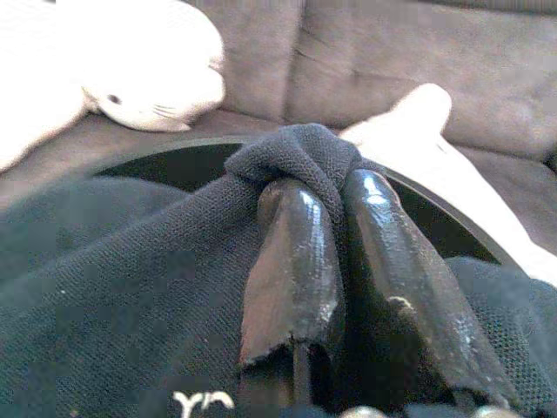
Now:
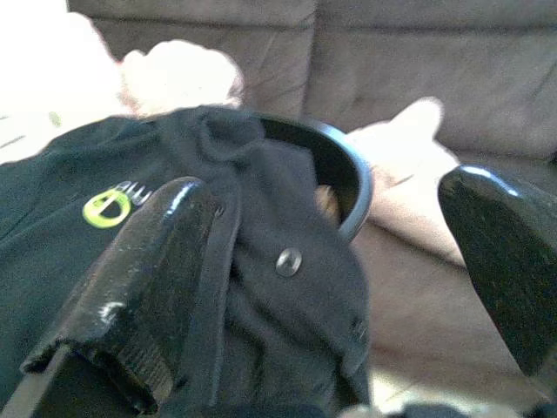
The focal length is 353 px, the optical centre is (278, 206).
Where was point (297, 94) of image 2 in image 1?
[283, 64]
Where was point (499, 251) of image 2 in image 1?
on the gripper
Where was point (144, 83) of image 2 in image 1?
[90, 39]
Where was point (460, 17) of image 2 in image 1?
out of view
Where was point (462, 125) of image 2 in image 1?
[464, 117]
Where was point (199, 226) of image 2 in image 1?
on the gripper
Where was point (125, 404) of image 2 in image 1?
on the gripper
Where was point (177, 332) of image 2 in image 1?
on the gripper
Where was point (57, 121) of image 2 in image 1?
out of view
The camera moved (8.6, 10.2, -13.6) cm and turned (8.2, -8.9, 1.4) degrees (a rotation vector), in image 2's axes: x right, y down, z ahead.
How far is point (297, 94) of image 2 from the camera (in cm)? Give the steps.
In image 1: (283, 64)
Lens distortion: small
Corrected for the turn = (283, 64) rotated by (-8.2, 8.9, -1.4) degrees = (334, 118)
Parallax in x = 334 - 297 = 37 px
Pixels from centre = 334 - 278 = 56 px
Depth = (focal length * move right - pixels from centre * move ahead) / parallax = (353 * 8.6 - 56 * (-13.6)) / 37 = (3035.8 - (-761.6)) / 37 = 3797.4 / 37 = 102.6 cm
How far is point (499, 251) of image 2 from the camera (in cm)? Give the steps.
In image 1: it moves with the camera, so can't triangulate
Depth: about 7.9 cm
